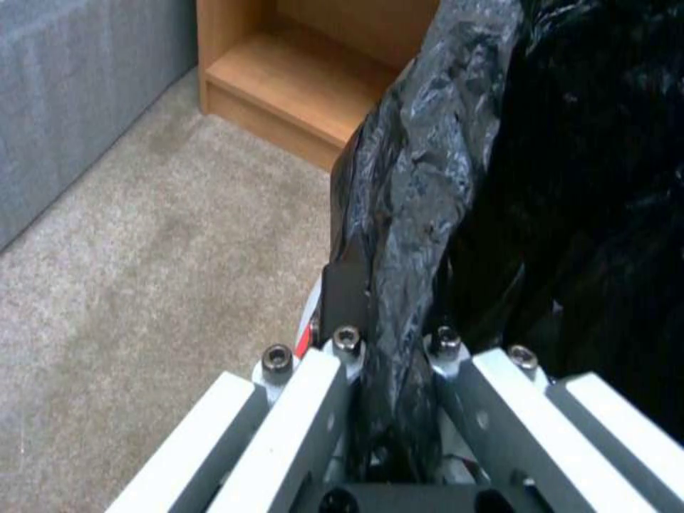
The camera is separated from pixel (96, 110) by 19.1 inches.
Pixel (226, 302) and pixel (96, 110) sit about 11.1 inches from each other.
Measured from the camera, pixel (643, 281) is 7.2 inches away.
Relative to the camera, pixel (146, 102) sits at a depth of 23.3 inches.
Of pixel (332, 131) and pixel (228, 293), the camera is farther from pixel (332, 131).
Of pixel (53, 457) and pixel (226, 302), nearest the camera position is pixel (53, 457).
